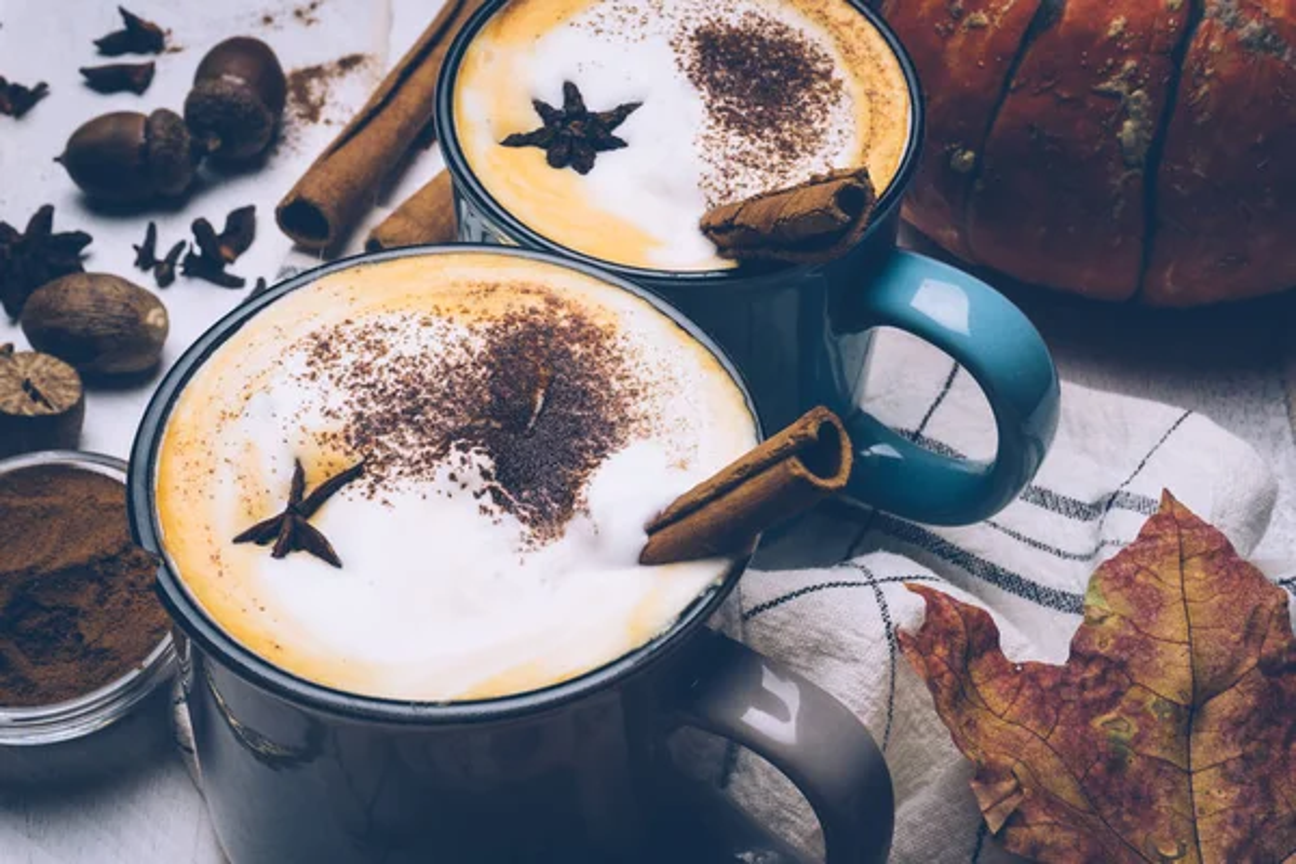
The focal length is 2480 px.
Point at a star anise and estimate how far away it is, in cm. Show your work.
Pixel: (573, 130)
Opposite edges: (502, 143), (638, 109)
Apparent size = sqrt((638 - 502)^2 + (143 - 109)^2) = 140 px
Physical size ≈ 2.3 cm
Depth = focal length * physical size / apparent size = 2480 * 2.3 / 140 = 40.7 cm
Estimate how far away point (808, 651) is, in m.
0.416
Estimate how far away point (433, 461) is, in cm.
34.6
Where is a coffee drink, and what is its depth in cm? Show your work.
Pixel: (446, 474)
Opposite edges: (160, 517), (752, 430)
Apparent size = sqrt((752 - 160)^2 + (517 - 430)^2) = 598 px
Physical size ≈ 8.4 cm
Depth = focal length * physical size / apparent size = 2480 * 8.4 / 598 = 34.8 cm
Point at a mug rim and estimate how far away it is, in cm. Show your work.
Pixel: (374, 703)
Opposite edges: (128, 491), (741, 573)
Apparent size = sqrt((741 - 128)^2 + (573 - 491)^2) = 618 px
Physical size ≈ 8.1 cm
Depth = focal length * physical size / apparent size = 2480 * 8.1 / 618 = 32.5 cm
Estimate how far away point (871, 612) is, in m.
0.415
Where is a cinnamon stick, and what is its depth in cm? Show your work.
Pixel: (754, 493)
Opposite edges: (640, 562), (847, 435)
Apparent size = sqrt((847 - 640)^2 + (562 - 435)^2) = 243 px
Physical size ≈ 3.3 cm
Depth = focal length * physical size / apparent size = 2480 * 3.3 / 243 = 33.7 cm
